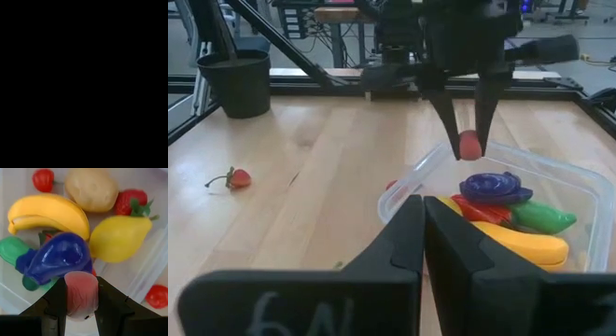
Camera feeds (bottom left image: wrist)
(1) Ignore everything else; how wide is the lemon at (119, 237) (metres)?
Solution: Around 0.048 m across.
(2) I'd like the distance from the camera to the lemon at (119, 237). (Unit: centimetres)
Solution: Close to 13.9 cm.
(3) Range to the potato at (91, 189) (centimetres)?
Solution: Roughly 14.8 cm from the viewpoint.
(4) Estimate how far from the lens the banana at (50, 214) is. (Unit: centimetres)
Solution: It's about 16.0 cm away.
